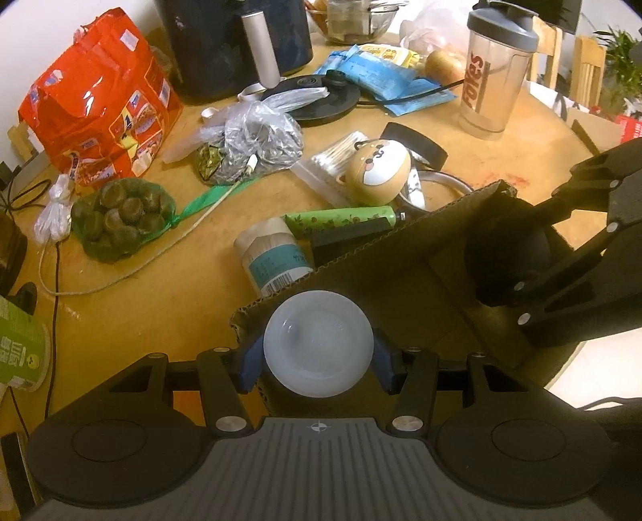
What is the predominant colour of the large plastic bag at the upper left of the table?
The large plastic bag is orange-red.
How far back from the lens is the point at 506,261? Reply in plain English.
Measured from the camera, the point at 506,261 is 0.167 meters away.
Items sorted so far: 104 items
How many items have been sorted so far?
104 items
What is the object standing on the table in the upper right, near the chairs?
A shaker bottle
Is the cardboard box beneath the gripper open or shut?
The cardboard box is open.
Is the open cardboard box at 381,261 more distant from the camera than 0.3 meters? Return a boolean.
false
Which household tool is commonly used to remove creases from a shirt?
A clothes iron
